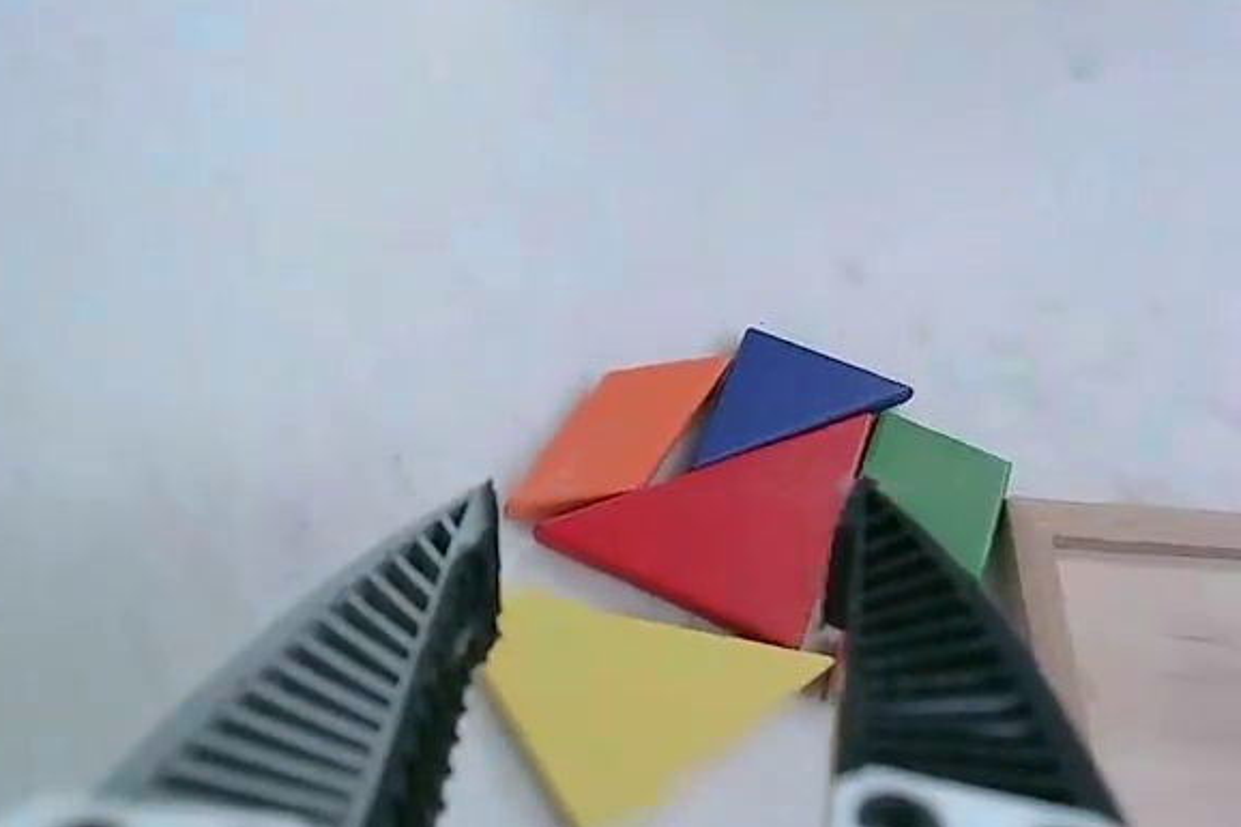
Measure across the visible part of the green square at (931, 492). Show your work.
Physical size: about 3.2 cm
Endpoints: (863, 464), (997, 520)
Size in the image = sqrt((997 - 863)^2 + (520 - 464)^2) = 145 px
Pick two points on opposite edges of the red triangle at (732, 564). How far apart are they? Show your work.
Physical size: about 3.9 cm
Endpoints: (702, 469), (756, 639)
Size in the image = sqrt((756 - 702)^2 + (639 - 469)^2) = 178 px
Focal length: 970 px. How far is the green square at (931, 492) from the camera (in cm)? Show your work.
Depth = focal length * physical size / size in the image = 970 * 3.2 / 145 = 21.4 cm
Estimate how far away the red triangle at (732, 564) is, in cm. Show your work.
Depth = focal length * physical size / size in the image = 970 * 3.9 / 178 = 21.3 cm
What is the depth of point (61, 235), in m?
0.275
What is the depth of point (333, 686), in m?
0.089
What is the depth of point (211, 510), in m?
0.234
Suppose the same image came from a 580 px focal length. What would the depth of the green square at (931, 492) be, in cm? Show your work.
Depth = focal length * physical size / size in the image = 580 * 3.2 / 145 = 12.8 cm
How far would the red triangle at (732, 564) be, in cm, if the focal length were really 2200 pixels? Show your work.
Depth = focal length * physical size / size in the image = 2200 * 3.9 / 178 = 48.2 cm
